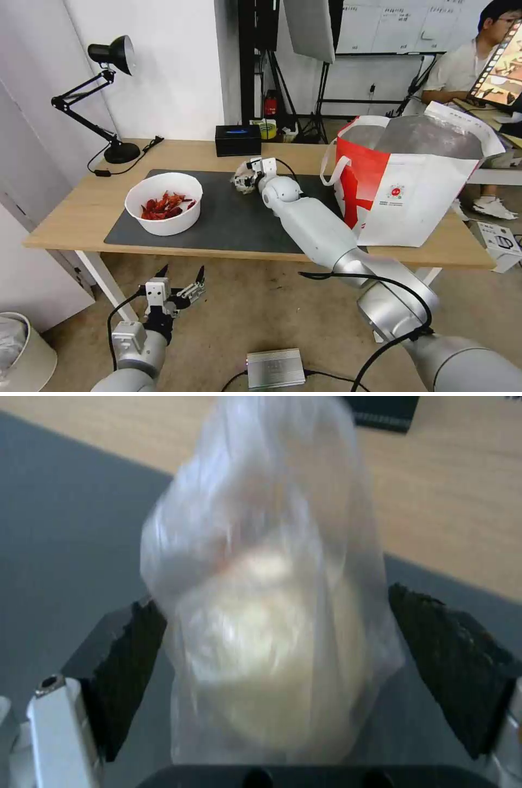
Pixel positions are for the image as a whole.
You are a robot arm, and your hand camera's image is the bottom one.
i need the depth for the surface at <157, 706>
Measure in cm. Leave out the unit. 13.9
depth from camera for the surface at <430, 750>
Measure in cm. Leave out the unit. 12.9
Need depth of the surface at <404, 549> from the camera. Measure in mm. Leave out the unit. 196
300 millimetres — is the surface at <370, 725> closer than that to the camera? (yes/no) Yes.
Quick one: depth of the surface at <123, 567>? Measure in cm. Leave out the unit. 18.6
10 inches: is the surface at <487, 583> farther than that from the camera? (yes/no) No.
